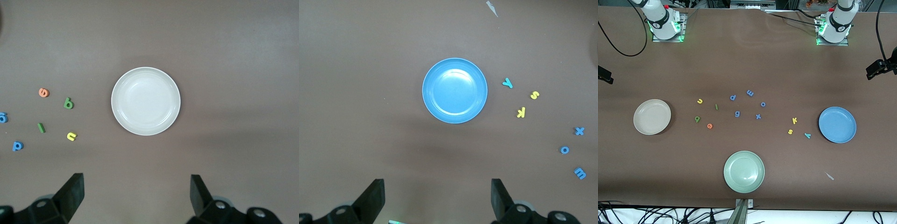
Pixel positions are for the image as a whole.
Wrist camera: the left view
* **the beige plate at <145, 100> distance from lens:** 53.7 centimetres
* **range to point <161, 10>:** 49.4 centimetres
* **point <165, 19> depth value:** 49.8 centimetres
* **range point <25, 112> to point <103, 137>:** 25.3 centimetres
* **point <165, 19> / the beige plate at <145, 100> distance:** 23.4 centimetres
